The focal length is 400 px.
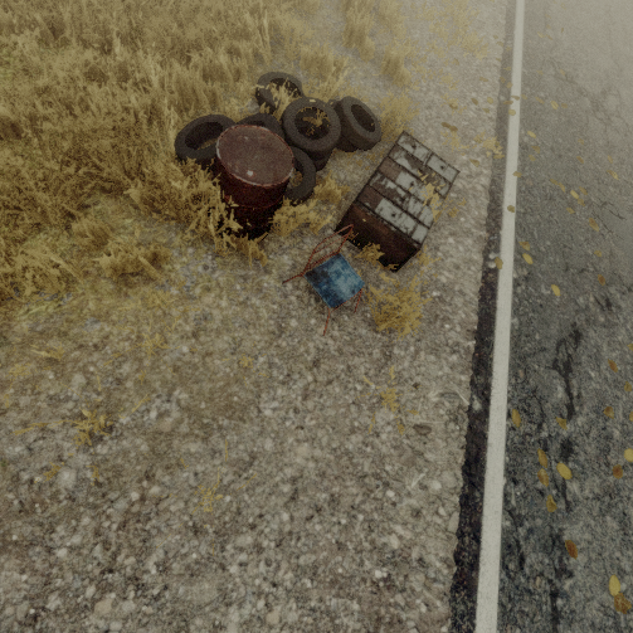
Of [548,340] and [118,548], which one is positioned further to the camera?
[548,340]

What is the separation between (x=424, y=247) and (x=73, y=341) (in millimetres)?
3307

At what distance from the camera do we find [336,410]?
3382 millimetres

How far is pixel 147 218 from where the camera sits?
3520mm

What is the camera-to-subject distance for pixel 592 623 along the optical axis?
3.16 metres

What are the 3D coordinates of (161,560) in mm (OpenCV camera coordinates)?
(-939, 1492, 2715)

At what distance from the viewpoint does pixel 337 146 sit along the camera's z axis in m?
4.27

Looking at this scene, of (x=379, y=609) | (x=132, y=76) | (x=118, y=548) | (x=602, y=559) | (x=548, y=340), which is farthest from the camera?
(x=548, y=340)

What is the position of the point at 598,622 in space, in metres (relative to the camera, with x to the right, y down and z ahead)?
(2.22, 2.38, 3.18)

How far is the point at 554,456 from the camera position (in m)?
3.63

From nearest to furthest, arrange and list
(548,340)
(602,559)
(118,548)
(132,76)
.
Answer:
(118,548) < (602,559) < (132,76) < (548,340)

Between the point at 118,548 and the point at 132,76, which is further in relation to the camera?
the point at 132,76

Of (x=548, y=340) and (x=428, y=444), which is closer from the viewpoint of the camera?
(x=428, y=444)

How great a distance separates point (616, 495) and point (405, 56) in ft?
19.8

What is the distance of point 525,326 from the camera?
4.13 metres

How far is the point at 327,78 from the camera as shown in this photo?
470 centimetres

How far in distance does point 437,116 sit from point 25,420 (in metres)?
5.54

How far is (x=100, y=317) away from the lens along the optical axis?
3.13 m

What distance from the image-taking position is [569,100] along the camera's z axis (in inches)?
248

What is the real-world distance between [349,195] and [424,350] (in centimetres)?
183

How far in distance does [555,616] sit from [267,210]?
12.6 ft

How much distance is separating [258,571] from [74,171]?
10.8ft

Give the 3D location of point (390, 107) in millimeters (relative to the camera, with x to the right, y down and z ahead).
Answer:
(851, -2381, 4335)
